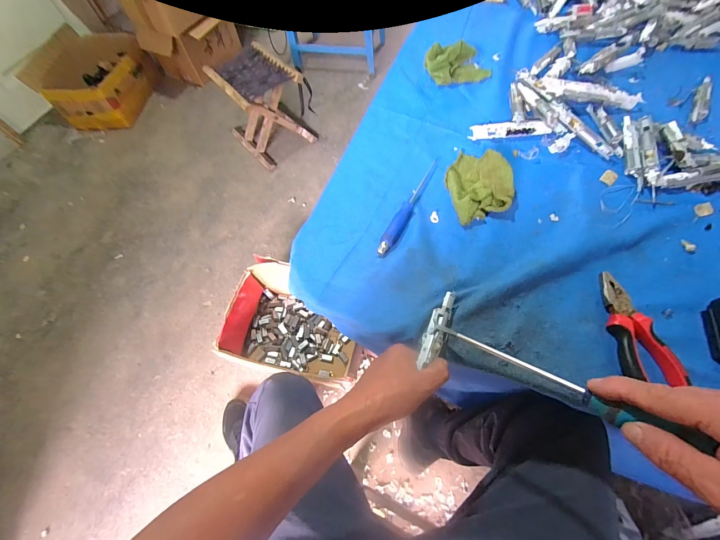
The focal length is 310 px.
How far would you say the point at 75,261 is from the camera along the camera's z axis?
3.994ft

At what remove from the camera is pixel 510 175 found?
1.430 ft

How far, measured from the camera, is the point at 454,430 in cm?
67.7

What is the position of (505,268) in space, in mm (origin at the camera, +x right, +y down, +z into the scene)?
(191, -2, 408)

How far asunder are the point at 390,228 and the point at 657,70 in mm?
598

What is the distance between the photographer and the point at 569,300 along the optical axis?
1.272ft

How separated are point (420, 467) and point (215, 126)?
1.607 m

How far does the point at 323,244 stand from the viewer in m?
0.444

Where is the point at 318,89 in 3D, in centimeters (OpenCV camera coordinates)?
(-21.5, -93.8, 161.2)

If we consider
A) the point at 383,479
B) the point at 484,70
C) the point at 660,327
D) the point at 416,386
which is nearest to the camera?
the point at 416,386

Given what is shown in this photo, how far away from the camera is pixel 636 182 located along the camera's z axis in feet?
1.490

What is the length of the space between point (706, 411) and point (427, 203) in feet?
1.144

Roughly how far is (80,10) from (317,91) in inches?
49.52

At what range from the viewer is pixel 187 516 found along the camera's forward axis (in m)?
0.227

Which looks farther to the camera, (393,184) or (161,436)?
(161,436)

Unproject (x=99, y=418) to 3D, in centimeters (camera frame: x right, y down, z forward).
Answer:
(-80.4, 45.7, 96.0)

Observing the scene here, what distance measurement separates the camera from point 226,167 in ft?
4.515

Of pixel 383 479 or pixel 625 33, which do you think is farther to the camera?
pixel 383 479

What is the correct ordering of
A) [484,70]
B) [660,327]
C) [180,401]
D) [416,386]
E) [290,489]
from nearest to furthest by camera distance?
1. [290,489]
2. [416,386]
3. [660,327]
4. [484,70]
5. [180,401]

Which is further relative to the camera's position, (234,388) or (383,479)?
(234,388)

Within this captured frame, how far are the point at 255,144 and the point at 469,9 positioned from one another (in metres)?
1.022

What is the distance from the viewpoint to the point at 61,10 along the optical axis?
1537mm

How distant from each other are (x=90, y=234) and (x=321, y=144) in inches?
40.38
